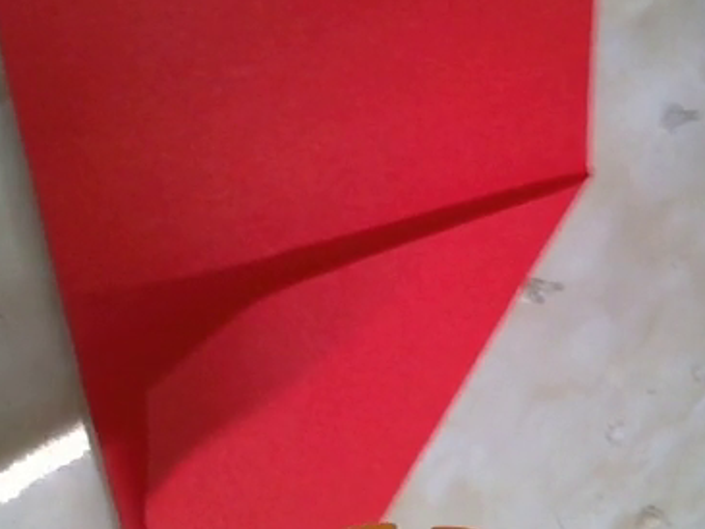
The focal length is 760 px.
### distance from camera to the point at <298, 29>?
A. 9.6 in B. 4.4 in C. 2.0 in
B.

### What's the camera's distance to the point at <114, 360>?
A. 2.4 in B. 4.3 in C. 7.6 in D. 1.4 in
B.

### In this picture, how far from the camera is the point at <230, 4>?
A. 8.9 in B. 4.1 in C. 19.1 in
B.

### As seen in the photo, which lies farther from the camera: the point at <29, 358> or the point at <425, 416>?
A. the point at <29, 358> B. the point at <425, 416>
B.

